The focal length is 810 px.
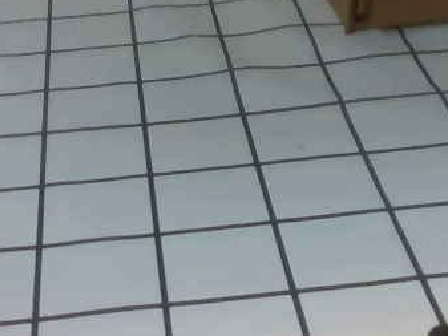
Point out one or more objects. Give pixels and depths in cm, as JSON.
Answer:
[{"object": "gridded white table", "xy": [93, 220], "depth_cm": 31.1}]

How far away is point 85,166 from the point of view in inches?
13.24

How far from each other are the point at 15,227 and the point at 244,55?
153mm

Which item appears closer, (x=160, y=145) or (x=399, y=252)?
(x=399, y=252)

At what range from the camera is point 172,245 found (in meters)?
0.299

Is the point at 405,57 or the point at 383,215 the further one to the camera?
the point at 405,57

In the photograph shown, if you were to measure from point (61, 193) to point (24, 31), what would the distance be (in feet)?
0.452

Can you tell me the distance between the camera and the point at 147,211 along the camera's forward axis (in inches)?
12.35

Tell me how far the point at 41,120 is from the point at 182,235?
0.333ft

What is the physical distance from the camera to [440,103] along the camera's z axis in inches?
14.56

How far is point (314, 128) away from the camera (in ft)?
1.169

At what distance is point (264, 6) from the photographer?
441mm

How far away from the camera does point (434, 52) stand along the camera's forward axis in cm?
40.2

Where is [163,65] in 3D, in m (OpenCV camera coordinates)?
(-0.029, -0.050, 0.397)

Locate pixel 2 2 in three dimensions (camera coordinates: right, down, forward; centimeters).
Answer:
(-12.3, -9.2, 45.2)

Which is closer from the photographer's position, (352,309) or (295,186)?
(352,309)

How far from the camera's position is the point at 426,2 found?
1.335 ft

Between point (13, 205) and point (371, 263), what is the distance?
0.140m
